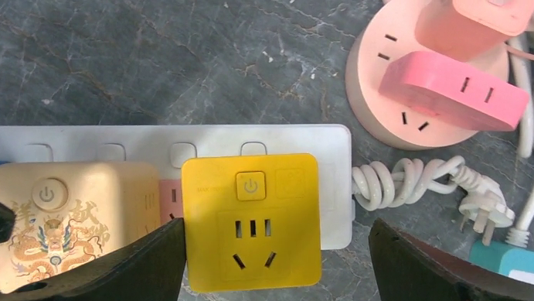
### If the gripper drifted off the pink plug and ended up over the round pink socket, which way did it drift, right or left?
Left

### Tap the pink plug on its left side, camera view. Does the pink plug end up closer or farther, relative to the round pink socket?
Farther

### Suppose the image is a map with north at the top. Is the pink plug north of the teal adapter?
Yes

